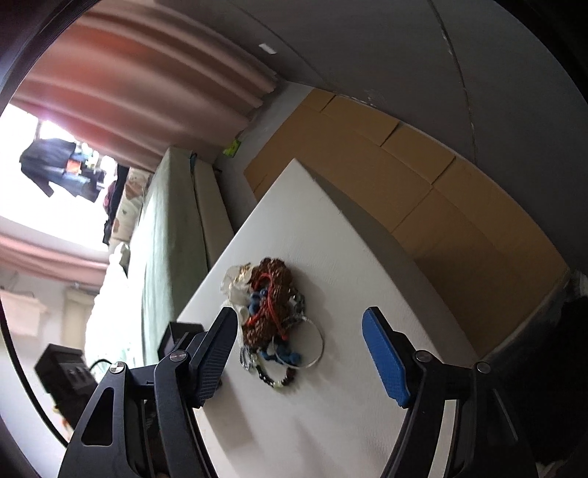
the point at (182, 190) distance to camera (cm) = 92.6
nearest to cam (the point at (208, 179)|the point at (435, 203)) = point at (435, 203)
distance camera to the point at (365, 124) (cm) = 73.6
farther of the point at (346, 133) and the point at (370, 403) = point at (346, 133)
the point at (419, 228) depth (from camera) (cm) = 54.3
